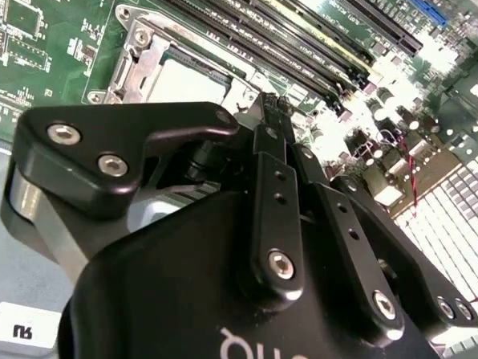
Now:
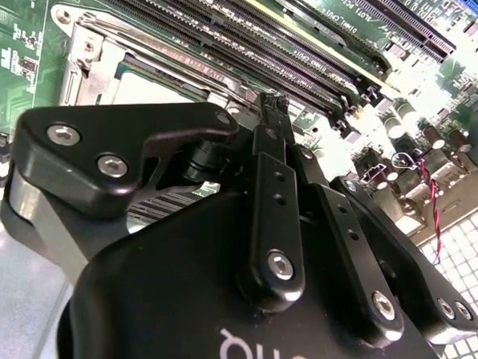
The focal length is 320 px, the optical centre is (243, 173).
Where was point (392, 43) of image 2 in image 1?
[375, 42]
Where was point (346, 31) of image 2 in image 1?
[340, 32]
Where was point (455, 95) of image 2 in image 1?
[426, 85]
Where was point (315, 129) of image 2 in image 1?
[315, 112]
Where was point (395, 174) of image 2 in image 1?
[380, 152]
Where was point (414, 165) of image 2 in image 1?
[395, 141]
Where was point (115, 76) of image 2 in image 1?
[160, 63]
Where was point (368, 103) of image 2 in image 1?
[357, 89]
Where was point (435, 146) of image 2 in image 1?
[411, 127]
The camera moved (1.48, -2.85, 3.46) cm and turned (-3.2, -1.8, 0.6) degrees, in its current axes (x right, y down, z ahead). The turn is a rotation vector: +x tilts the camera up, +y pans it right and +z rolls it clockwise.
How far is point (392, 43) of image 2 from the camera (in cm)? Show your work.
Match in image 1: (375, 42)
Lens distortion: small
Corrected for the turn = (375, 42) rotated by (3.2, 1.8, -0.6) degrees = (389, 17)
Disparity in y = 17 - 43 = -26 px
Pixels from centre = 17 - 173 = -156 px
Depth = (focal length * move down - pixels from centre * move ahead) / disparity = (320 * (-2.85) - (-156) * 3.46) / (-26) = (-912 - (-539.76)) / (-26) = -372.24 / (-26) = 14.3 cm
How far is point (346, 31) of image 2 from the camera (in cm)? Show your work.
Match in image 1: (340, 32)
Lens distortion: small
Corrected for the turn = (340, 32) rotated by (3.2, 1.8, -0.6) degrees = (352, 7)
Disparity in y = 7 - 31 = -24 px
Pixels from centre = 7 - 173 = -166 px
Depth = (focal length * move down - pixels from centre * move ahead) / disparity = (320 * (-2.85) - (-166) * 3.46) / (-24) = (-912 - (-574.36)) / (-24) = -337.64 / (-24) = 14.1 cm
